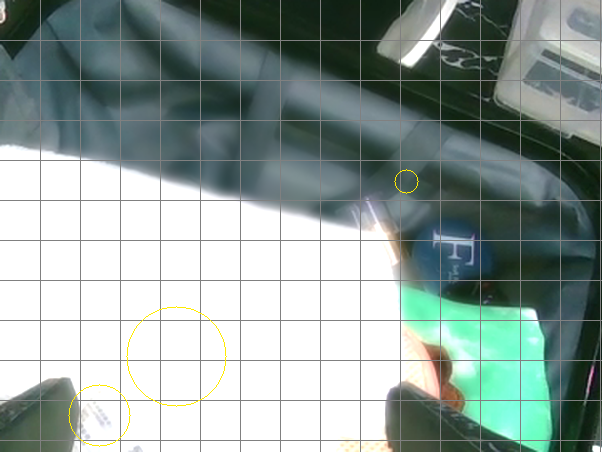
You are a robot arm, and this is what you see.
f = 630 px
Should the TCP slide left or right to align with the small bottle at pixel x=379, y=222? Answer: right
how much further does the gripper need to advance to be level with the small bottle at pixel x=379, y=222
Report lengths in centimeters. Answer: 24.7
